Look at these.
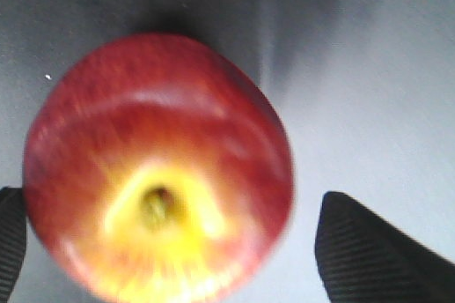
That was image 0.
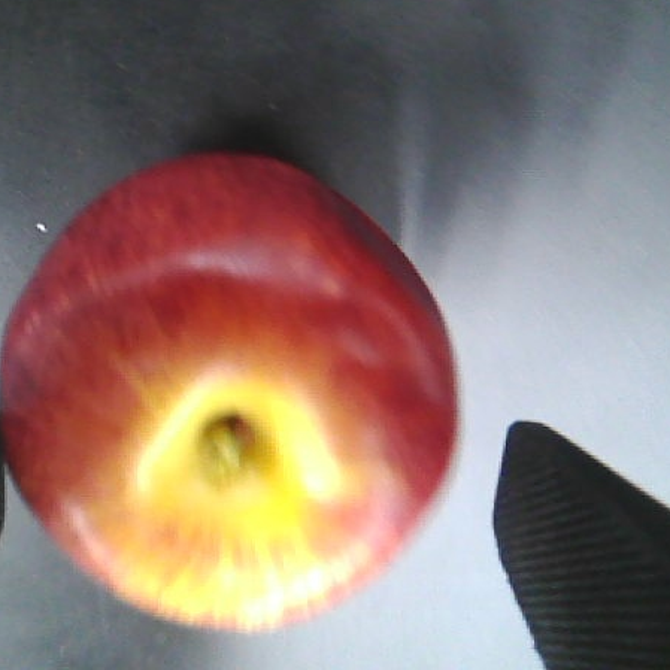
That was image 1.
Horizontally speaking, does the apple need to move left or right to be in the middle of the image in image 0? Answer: Right
